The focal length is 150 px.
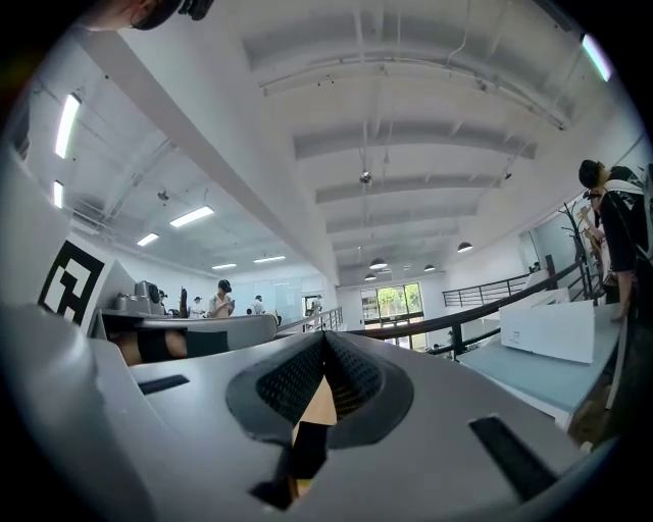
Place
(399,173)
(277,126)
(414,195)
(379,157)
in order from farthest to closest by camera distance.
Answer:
1. (414,195)
2. (399,173)
3. (379,157)
4. (277,126)

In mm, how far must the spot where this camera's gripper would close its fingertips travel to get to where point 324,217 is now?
4871

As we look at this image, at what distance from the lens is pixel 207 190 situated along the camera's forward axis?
2.85 metres

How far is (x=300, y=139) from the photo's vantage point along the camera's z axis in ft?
7.47

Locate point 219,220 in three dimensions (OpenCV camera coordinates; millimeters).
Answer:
(-3171, -1062, 4022)

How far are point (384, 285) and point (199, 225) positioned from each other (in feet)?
26.09

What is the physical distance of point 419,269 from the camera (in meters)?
7.07

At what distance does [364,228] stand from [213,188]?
4.55m

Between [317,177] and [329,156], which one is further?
[317,177]

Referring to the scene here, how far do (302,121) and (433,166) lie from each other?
10.089 ft

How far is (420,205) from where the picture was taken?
4.41 meters

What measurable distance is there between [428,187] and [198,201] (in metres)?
5.91

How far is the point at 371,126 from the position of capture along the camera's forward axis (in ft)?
6.86

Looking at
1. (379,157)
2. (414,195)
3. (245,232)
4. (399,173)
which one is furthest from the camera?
(245,232)

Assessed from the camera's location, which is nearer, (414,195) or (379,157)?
(379,157)

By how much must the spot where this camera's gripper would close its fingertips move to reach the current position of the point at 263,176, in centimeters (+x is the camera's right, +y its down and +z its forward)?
(-65.1, -89.4, 135.5)

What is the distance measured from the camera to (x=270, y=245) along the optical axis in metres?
5.97

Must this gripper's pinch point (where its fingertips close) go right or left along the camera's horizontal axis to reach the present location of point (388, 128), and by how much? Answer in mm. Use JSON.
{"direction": "right", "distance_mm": 1088}

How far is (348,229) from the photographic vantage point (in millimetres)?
5126

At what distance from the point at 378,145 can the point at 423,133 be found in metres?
0.99

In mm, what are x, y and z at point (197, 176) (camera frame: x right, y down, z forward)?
(-2691, -1664, 2455)

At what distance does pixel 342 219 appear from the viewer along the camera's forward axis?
500.3cm

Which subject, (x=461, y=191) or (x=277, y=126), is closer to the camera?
(x=277, y=126)

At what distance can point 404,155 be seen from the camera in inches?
105.86

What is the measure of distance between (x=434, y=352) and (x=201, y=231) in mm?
6316

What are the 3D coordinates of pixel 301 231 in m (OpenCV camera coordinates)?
(-0.423, -0.421, 2.625)
